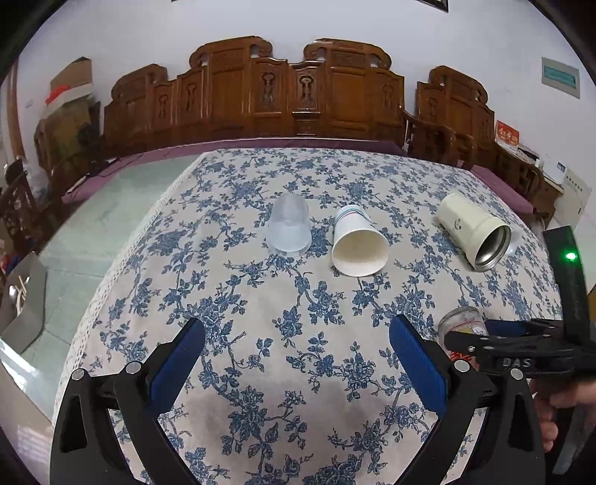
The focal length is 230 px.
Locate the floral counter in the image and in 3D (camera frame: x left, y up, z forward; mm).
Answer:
(260, 298), at (42, -51, 256)

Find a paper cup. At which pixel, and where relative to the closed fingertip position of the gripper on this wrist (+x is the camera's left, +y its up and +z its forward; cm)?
(357, 243), offset (-6.9, 4.7, 12.8)

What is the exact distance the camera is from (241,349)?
0.685 ft

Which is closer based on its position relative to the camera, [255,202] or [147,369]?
[147,369]

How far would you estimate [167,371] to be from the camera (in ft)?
0.230

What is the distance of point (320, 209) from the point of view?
15.50 inches

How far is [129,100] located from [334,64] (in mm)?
1393

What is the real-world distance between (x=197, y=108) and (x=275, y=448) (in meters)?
1.537

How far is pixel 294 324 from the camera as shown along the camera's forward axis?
0.763ft

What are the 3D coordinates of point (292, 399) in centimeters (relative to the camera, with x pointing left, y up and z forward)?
(0.5, -12.9, 17.3)

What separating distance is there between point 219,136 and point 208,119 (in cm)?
13.9

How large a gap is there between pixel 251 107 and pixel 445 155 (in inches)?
41.22

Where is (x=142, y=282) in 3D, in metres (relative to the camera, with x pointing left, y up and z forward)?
(0.214, -0.040, 0.262)

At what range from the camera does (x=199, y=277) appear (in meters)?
0.274

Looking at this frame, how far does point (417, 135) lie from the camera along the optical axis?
3.071 ft

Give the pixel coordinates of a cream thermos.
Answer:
(475, 231)

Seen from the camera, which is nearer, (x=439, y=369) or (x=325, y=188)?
(x=439, y=369)

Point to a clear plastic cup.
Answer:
(289, 230)

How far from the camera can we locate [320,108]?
111.0cm

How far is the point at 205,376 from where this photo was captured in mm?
183

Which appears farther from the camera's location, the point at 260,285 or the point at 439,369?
the point at 260,285
